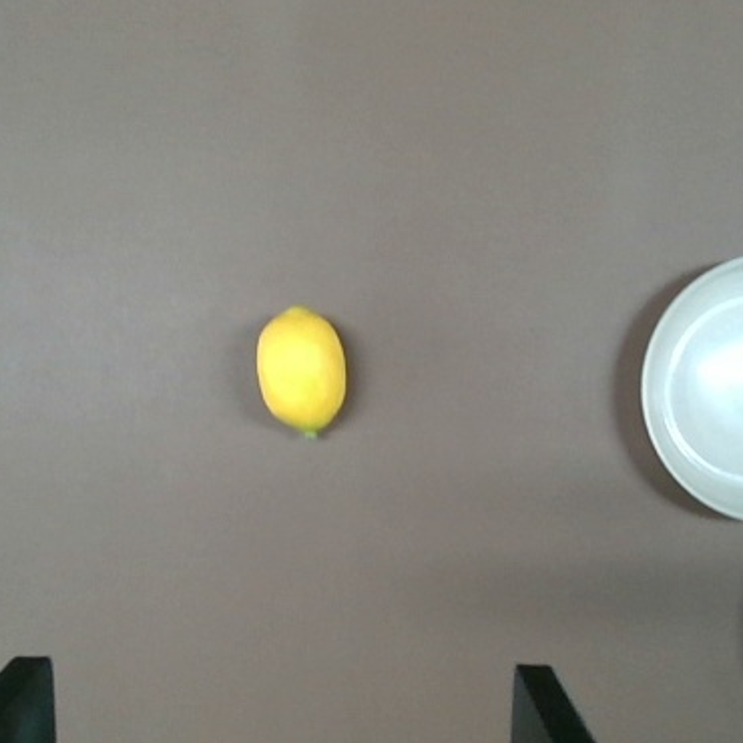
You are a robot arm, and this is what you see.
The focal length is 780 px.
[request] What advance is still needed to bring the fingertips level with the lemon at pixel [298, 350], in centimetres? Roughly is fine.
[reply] 37 centimetres.
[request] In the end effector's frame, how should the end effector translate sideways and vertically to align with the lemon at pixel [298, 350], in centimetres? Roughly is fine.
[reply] 1 centimetre to the left / 7 centimetres up.
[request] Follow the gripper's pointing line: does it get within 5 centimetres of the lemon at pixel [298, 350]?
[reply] No
